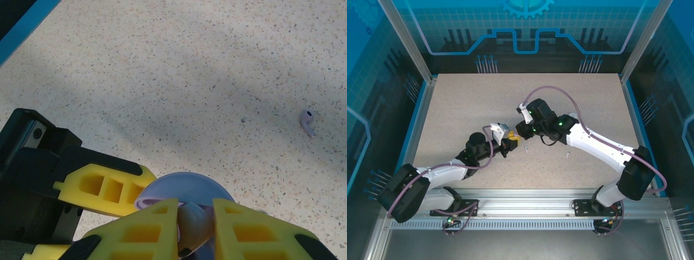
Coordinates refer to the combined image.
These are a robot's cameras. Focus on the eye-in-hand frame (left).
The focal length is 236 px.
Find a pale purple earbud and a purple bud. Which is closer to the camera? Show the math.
Pale purple earbud: pixel (198, 229), depth ≈ 8.6 cm
Purple bud: pixel (307, 121), depth ≈ 27.7 cm
Compare the depths: 8.6 < 27.7
Answer: pale purple earbud
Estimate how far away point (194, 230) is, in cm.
8.5
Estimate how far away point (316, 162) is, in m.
0.27
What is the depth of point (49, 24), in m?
0.47
